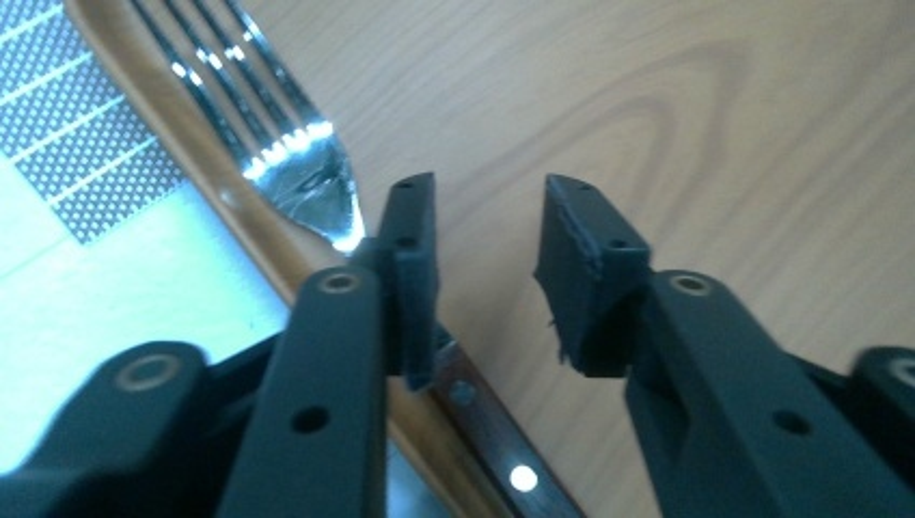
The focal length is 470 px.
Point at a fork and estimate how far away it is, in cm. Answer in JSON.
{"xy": [288, 152], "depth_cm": 11.7}
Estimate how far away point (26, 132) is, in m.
0.110
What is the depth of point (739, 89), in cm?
14.7
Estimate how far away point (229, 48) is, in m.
0.116
